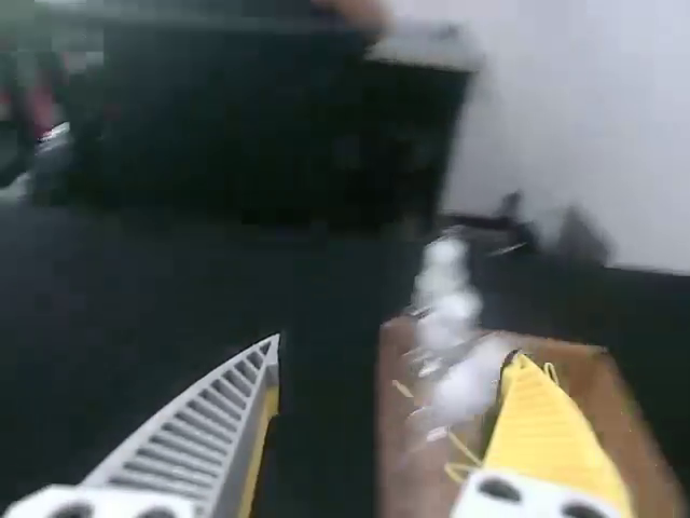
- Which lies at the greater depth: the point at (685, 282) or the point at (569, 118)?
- The point at (569, 118).
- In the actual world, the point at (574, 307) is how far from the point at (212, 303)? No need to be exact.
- 353 millimeters.
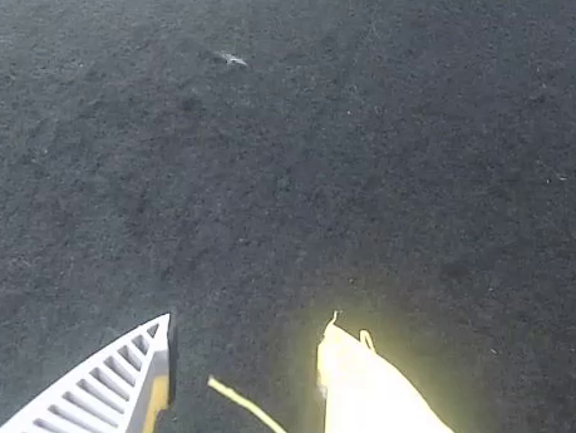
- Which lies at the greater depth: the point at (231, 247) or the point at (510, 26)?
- The point at (510, 26).
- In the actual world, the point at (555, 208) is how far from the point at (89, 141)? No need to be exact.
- 191 millimeters.
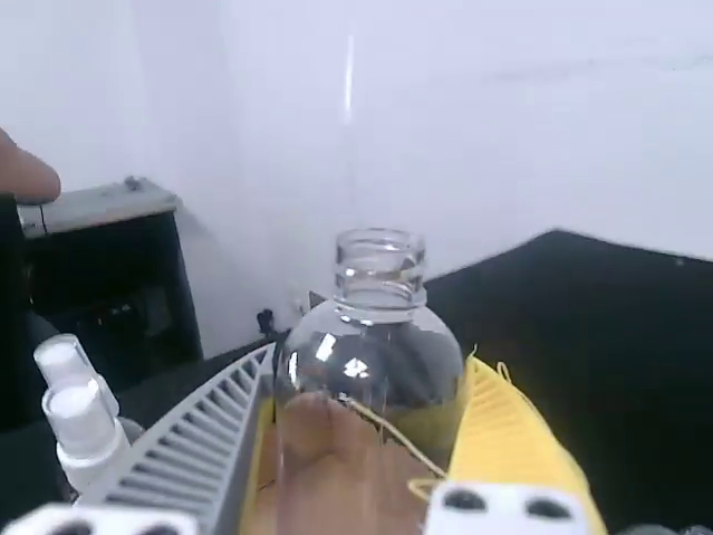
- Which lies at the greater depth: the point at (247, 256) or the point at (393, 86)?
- The point at (247, 256).
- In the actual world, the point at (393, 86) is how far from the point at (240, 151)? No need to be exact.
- 602 millimeters.
